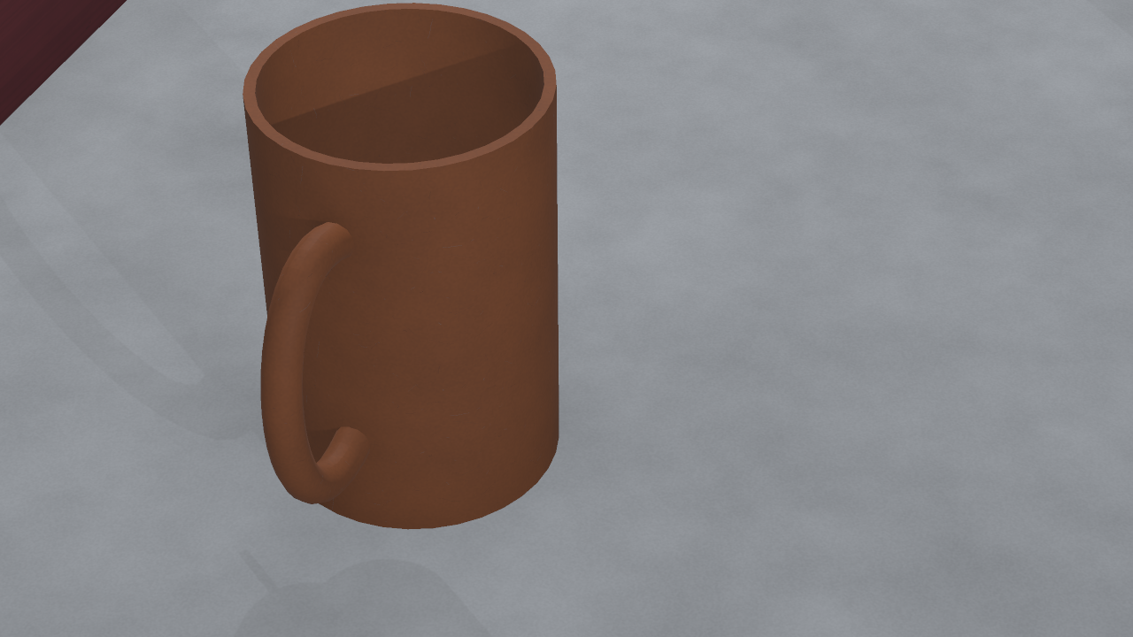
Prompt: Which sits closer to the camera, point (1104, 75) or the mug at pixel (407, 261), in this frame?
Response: The mug at pixel (407, 261).

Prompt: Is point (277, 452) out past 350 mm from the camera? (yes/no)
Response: Yes.

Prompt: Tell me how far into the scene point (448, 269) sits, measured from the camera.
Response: 533 mm.

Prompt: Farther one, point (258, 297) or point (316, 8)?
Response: Point (316, 8).

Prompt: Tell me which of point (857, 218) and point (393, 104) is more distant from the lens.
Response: Point (857, 218).

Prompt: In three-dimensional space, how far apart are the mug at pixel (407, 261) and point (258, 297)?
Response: 144 mm.

